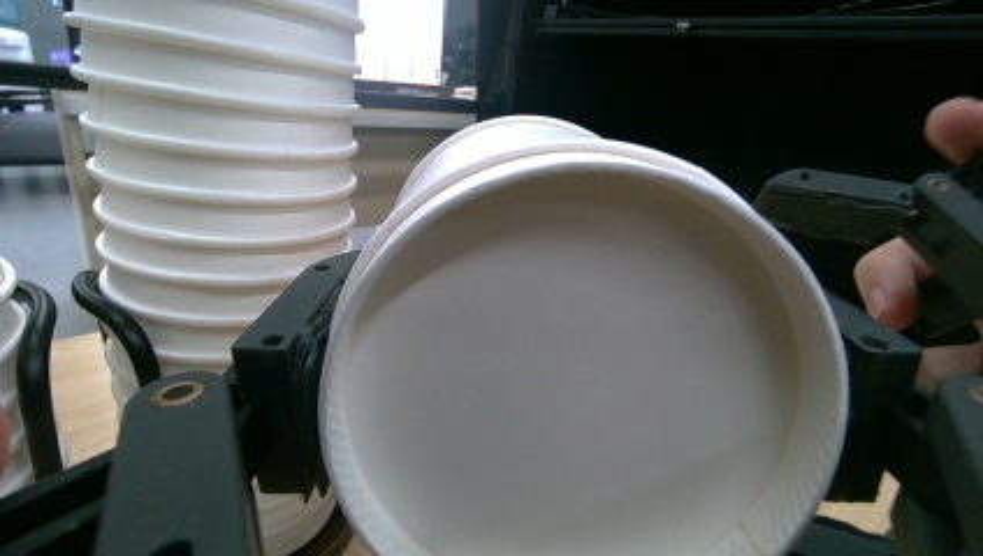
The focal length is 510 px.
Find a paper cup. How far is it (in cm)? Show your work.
Position in the image: (585, 383)
Edge pixels: (330, 347), (840, 350)
Span in the image = sqrt((840 - 330)^2 + (350 - 347)^2) = 510 px
Real span ≈ 7.1 cm
Depth = focal length * real span / span in the image = 510 * 7.1 / 510 = 7.1 cm
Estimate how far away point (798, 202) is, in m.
0.157
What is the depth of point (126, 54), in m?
0.138
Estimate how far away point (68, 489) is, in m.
0.065
